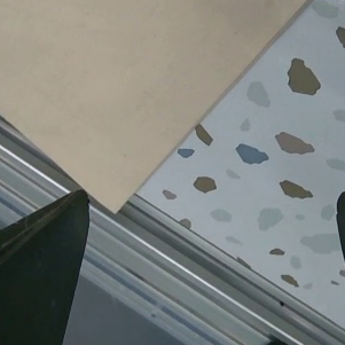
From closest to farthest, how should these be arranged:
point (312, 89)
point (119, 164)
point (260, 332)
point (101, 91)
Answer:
point (312, 89), point (101, 91), point (119, 164), point (260, 332)

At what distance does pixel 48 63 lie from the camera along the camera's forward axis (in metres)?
0.28

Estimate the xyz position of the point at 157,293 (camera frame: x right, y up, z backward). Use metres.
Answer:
(-0.011, -0.098, -0.375)

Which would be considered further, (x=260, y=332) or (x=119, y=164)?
(x=260, y=332)

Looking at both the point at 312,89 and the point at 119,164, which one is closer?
the point at 312,89

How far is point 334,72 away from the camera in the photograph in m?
0.20

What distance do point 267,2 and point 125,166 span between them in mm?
148

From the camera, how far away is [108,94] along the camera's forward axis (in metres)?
0.27

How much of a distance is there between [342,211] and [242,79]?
0.10m

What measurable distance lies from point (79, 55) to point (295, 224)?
0.527 feet

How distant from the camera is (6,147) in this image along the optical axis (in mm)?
354

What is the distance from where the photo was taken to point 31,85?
0.974 feet

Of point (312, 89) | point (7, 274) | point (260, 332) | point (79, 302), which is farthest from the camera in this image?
point (79, 302)

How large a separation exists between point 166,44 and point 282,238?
137mm

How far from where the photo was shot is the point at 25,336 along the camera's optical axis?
10.6 centimetres

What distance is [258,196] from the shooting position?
0.876ft

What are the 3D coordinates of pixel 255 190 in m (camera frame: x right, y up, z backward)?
(0.049, -0.011, -0.266)

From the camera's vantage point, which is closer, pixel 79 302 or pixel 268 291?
pixel 268 291

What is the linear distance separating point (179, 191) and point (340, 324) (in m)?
0.14

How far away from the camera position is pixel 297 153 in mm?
236

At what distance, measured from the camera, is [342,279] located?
27.5cm

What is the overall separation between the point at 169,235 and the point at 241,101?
0.13 m

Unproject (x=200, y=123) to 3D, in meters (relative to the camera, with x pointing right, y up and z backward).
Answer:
(0.016, 0.028, -0.254)
